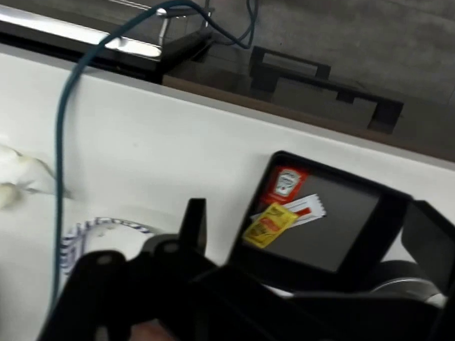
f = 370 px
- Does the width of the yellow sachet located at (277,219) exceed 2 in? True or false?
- false
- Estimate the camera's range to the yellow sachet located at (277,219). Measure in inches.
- 18.2 in
